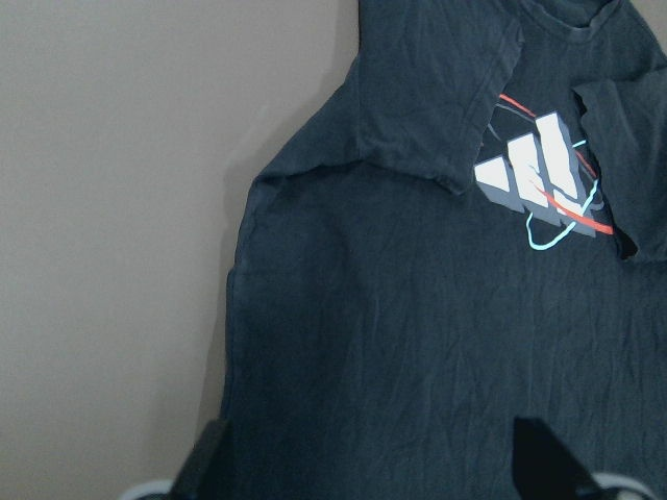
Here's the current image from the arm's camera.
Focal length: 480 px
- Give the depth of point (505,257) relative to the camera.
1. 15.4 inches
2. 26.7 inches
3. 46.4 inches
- 1
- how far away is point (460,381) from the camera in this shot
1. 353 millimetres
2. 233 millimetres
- 1
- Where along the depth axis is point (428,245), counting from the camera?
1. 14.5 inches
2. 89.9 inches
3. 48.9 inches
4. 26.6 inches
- 1
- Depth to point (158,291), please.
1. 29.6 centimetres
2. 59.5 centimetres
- 1
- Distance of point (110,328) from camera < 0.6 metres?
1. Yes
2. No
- 1
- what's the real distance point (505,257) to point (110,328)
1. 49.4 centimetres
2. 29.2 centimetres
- 2
